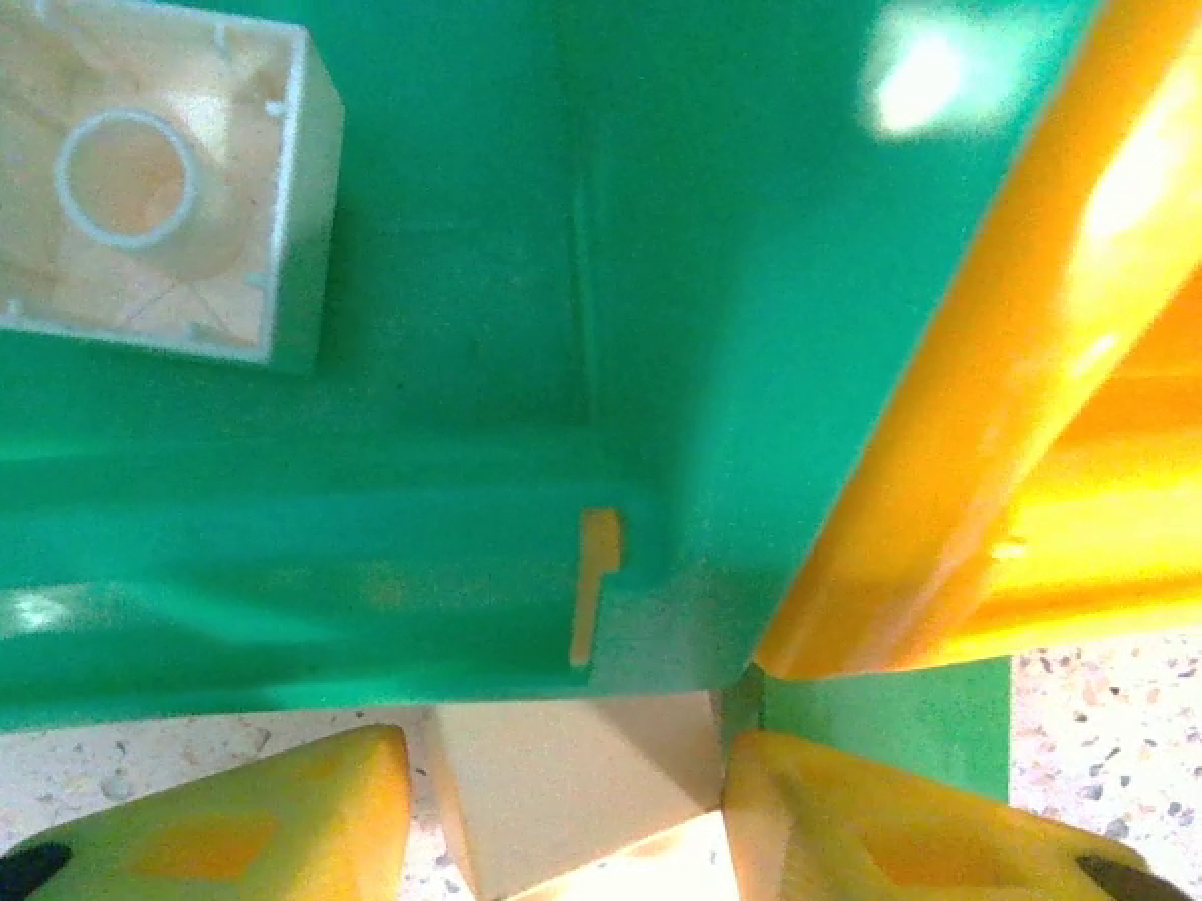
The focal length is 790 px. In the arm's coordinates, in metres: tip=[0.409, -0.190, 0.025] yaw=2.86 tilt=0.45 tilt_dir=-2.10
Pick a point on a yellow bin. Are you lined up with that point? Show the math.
Yellow bin: at (1000, 445)
Going straight down, the gripper lands at: (566, 772)
Offset right in the picture ≈ 0.020 m
Offset up in the picture ≈ 0.038 m
Picture right, in the arm's axes = (cos(yaw), sin(yaw)) = (cos(2.86), sin(2.86)) = (-0.961, 0.278)
Picture up, in the arm's axes = (-sin(yaw), cos(yaw)) = (-0.278, -0.961)
Move = offset right · picture right + offset up · picture up = 0.020 · (-0.961, 0.278) + 0.038 · (-0.278, -0.961) = (-0.030, -0.031) m
Goal = tip + move = (0.409, -0.190) + (-0.030, -0.031) = (0.379, -0.221) m
Length of the move = √((-0.030)² + (-0.031)²) = 0.043 m
Lined up (within 0.02 m)? 0.043 ≥ 0.02, so no
